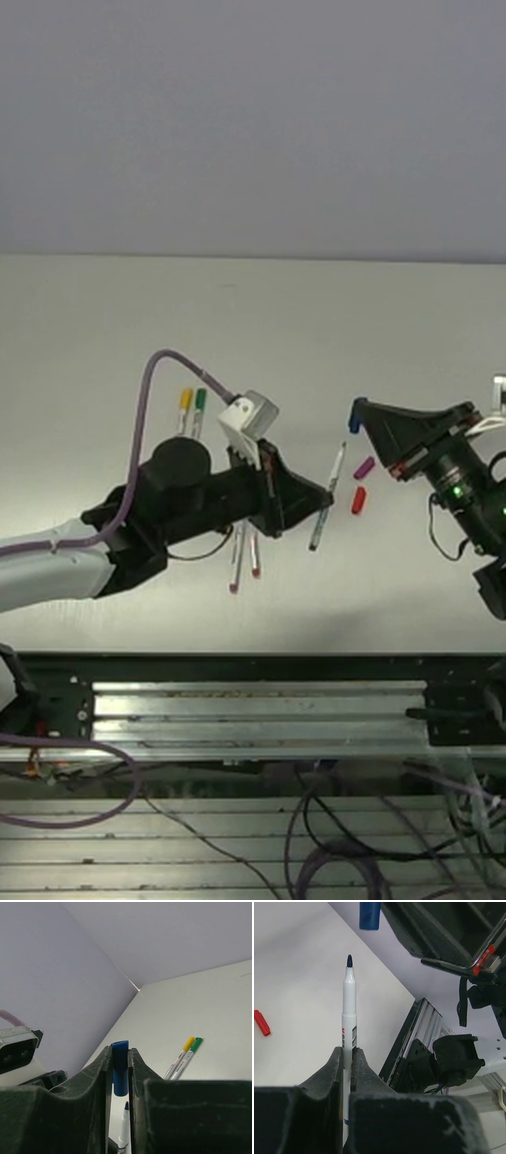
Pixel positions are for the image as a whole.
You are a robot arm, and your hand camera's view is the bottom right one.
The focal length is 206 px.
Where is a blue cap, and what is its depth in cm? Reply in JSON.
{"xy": [369, 914], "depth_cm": 10.4}
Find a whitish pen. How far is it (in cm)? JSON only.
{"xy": [348, 1010], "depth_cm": 12.7}
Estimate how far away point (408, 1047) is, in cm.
50.1
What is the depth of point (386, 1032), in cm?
48.9
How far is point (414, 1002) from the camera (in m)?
0.63
